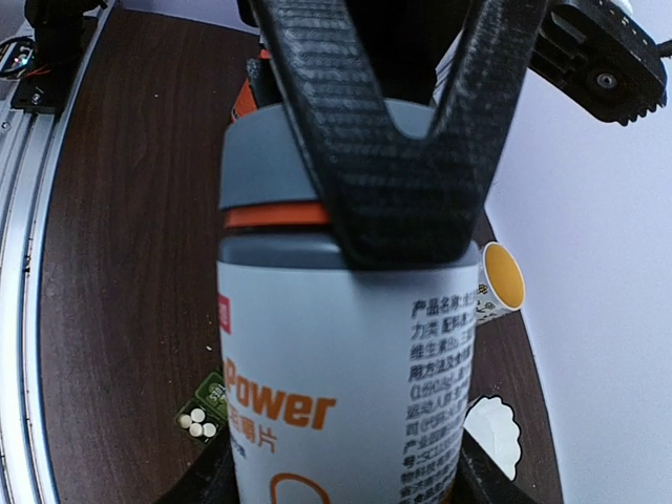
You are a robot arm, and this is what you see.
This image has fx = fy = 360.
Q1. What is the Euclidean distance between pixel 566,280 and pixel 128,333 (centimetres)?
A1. 66.3 centimetres

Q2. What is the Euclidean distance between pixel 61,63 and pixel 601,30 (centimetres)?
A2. 50.4 centimetres

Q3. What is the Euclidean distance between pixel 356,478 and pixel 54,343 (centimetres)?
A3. 29.9 centimetres

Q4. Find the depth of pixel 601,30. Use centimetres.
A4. 7.3 centimetres

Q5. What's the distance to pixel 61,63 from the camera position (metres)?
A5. 0.300 metres

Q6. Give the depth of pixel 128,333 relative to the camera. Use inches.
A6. 10.4 inches

